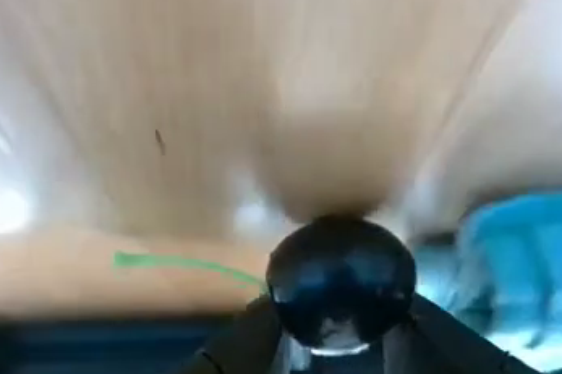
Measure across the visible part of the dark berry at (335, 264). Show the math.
True size: about 2.4 cm
Edge pixels: (314, 222), (373, 341)
Apparent size = sqrt((373 - 314)^2 + (341 - 222)^2) = 133 px
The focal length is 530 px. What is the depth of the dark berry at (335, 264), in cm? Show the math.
Depth = focal length * true size / apparent size = 530 * 2.4 / 133 = 9.6 cm
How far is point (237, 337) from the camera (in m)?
0.078
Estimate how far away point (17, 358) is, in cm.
18.9
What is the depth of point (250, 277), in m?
0.137
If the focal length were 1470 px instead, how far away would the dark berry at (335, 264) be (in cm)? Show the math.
Depth = focal length * true size / apparent size = 1470 * 2.4 / 133 = 26.5 cm
